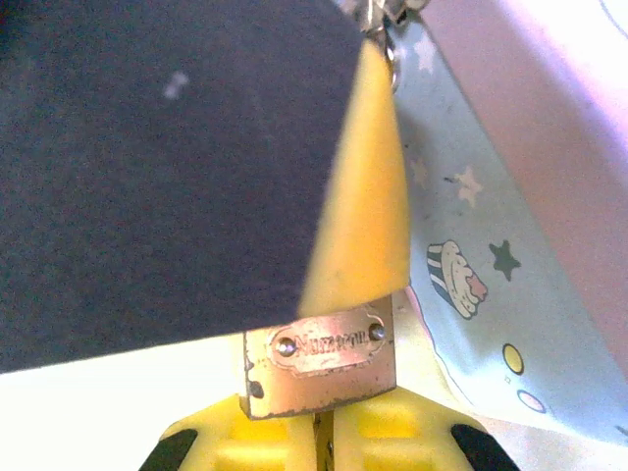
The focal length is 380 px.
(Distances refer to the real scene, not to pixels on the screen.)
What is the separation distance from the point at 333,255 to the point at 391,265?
11mm

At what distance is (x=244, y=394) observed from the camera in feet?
0.21

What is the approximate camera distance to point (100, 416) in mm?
91

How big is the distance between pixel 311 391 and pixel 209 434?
0.72 inches

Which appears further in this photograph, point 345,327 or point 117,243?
point 345,327

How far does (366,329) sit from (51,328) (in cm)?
4.7

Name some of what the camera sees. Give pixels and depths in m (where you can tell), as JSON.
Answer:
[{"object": "tin", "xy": [491, 245]}, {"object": "padlock", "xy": [320, 368], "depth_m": 0.064}]

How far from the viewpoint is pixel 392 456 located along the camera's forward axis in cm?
5.8

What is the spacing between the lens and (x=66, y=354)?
0.03 metres

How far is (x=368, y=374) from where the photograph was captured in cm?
6.7

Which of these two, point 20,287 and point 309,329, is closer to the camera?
point 20,287

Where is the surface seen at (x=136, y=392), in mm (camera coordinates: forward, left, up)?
(93, 44, -39)

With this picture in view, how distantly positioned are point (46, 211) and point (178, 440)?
4.6cm

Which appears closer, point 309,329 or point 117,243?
point 117,243

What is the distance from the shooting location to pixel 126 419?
0.09m

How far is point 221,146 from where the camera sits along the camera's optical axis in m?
0.04

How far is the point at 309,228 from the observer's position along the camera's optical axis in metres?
0.04

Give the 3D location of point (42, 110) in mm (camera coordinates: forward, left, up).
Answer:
(31, 23, 10)
